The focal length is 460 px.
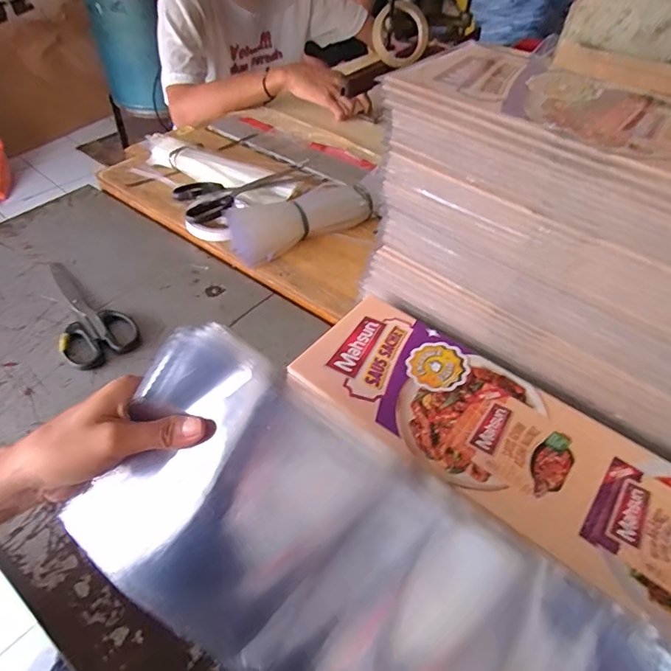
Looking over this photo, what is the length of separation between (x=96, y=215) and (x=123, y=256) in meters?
0.110

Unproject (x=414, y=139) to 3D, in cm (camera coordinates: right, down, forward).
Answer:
(6.2, -15.2, 35.4)

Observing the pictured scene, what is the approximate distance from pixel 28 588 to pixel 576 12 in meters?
0.903

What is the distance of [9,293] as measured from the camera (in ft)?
1.767

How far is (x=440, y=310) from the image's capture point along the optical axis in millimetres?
443

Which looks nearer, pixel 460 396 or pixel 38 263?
pixel 460 396

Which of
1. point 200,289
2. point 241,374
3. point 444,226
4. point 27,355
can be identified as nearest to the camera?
point 241,374

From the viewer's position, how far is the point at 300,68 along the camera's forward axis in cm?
77.8

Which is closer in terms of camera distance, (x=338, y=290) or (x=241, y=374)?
(x=241, y=374)

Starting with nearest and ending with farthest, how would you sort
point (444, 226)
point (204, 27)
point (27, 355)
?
point (444, 226) → point (27, 355) → point (204, 27)

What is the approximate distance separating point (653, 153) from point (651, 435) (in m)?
0.217

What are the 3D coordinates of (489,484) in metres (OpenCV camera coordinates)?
(0.115, 0.111, 0.339)

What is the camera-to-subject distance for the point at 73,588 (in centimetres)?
33.6

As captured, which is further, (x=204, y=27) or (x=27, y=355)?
(x=204, y=27)

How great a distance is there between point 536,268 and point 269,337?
0.913 feet

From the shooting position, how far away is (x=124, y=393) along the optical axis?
0.279 meters

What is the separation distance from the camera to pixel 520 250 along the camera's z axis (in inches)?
13.83

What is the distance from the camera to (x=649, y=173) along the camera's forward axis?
26.3 centimetres

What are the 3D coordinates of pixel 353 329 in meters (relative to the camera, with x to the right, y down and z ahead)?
(0.017, -0.006, 0.439)

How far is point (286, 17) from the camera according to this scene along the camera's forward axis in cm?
108.9

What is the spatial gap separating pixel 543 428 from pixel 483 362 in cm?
7.7

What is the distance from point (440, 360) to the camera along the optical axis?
416 millimetres

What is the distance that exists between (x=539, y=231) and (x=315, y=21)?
1.064m
